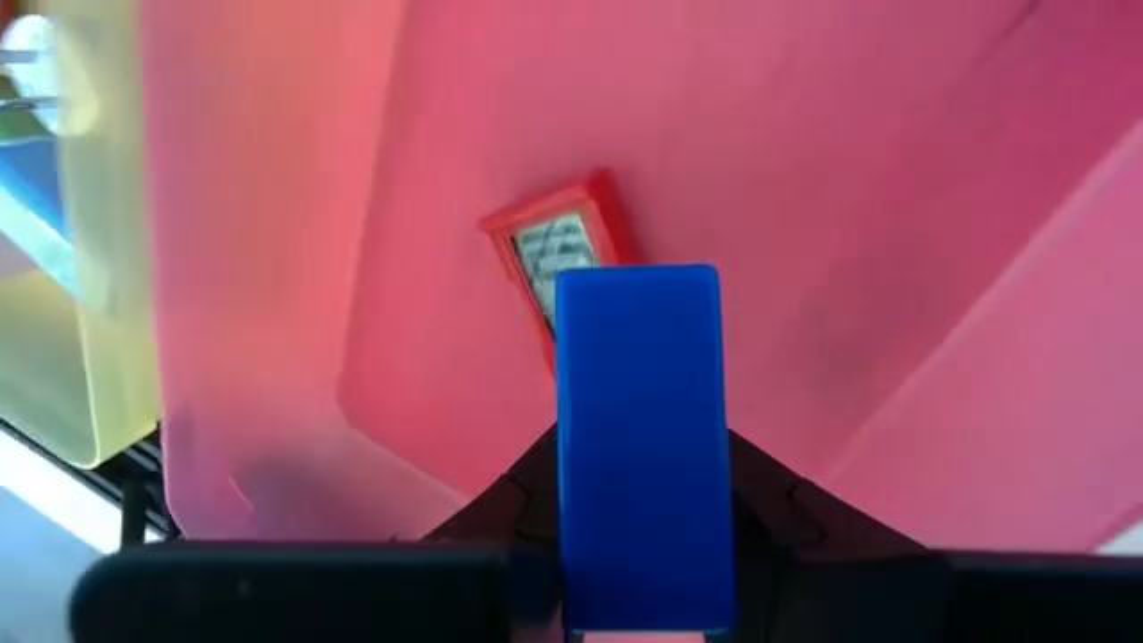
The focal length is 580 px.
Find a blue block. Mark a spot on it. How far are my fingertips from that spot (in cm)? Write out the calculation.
Where the fingertips would meet: pixel (630, 428), depth ≈ 11.0 cm
Blue block: pixel (645, 440), depth ≈ 6.4 cm
Forward = object depth - fingertip depth = 6.4 - 11.0 = -4.6 cm
Right of the fingertips ≈ -0.3 cm
Down from the fingertips ≈ -0.7 cm
Straight-line distance = sqrt(forward^2 + right^2 + down^2) = sqrt((-4.6)^2 + (-0.3)^2 + (-0.7)^2) = 4.7 cm
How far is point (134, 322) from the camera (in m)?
0.173
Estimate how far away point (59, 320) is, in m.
0.226
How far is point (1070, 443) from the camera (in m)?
0.145
